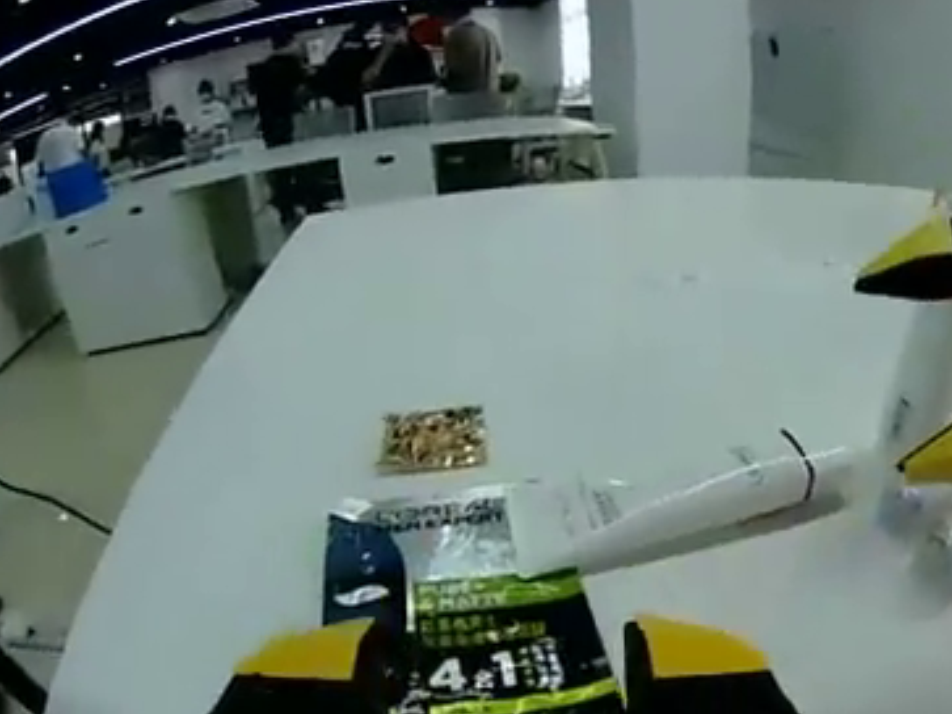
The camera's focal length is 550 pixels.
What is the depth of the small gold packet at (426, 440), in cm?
34.5
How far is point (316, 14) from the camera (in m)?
3.946
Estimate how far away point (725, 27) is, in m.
2.089
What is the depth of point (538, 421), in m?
0.349
